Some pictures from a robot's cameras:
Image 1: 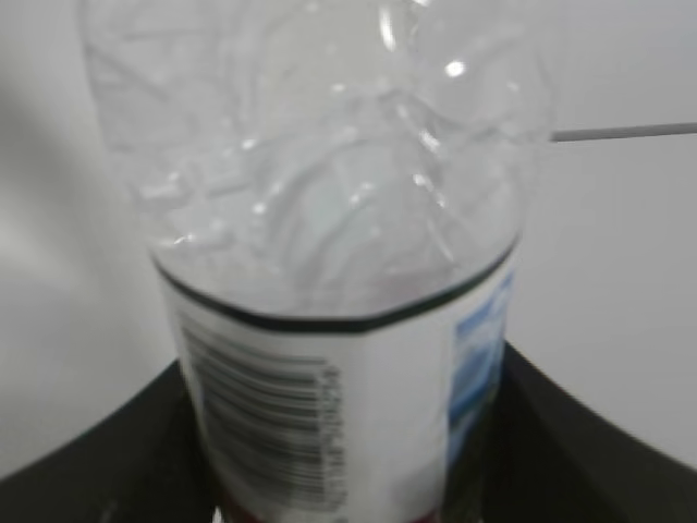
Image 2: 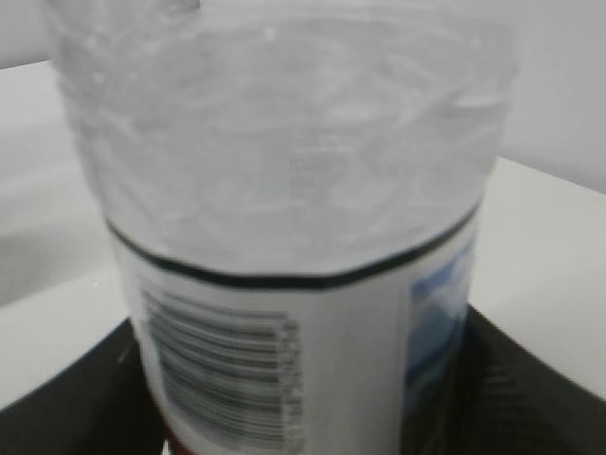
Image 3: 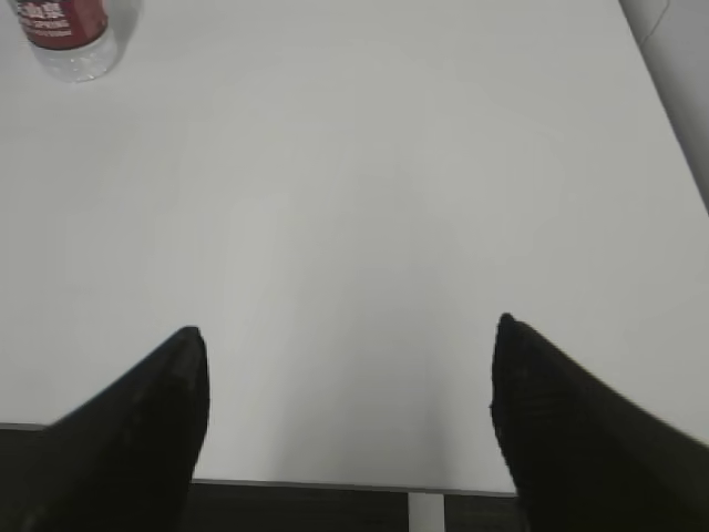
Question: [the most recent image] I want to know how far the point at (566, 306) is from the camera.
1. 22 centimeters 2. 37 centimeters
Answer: 2

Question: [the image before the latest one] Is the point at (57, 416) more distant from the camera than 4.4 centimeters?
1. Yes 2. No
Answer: 1

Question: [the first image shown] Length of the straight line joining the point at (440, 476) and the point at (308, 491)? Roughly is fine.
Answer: 2 centimeters

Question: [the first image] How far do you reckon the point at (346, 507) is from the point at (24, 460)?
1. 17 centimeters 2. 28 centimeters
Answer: 1

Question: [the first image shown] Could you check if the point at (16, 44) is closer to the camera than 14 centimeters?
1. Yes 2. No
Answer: 2

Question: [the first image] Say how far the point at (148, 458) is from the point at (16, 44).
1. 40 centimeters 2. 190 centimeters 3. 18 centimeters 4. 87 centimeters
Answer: 3

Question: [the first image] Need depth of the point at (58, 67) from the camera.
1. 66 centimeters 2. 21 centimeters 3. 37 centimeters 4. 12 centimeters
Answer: 2

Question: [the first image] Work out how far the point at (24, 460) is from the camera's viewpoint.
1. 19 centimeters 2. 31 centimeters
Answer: 1

